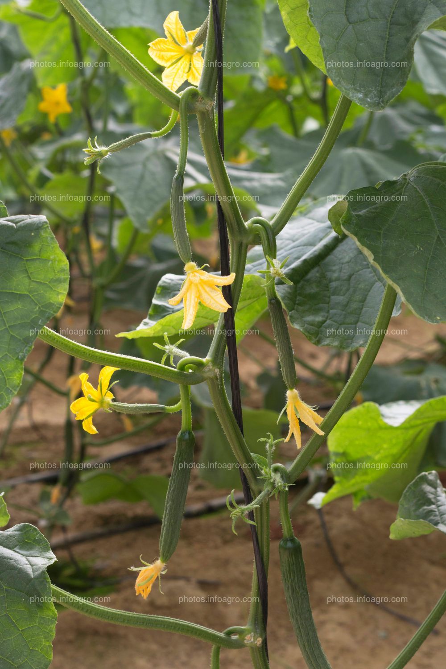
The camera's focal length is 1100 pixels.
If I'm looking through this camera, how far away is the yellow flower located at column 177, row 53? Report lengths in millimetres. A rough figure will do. It's roughly 673 mm from the lens.
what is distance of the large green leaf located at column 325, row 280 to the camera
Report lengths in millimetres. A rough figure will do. 772 mm or so.
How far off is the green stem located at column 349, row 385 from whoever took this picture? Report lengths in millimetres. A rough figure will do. 701 mm or so.
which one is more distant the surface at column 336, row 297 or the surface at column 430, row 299 The surface at column 336, row 297 is further away.
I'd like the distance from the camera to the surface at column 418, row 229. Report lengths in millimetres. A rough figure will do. Around 676 mm.
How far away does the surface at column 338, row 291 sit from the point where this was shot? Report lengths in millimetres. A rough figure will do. That's 767 mm.
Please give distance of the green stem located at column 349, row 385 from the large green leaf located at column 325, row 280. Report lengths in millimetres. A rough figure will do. That's roughly 100 mm.
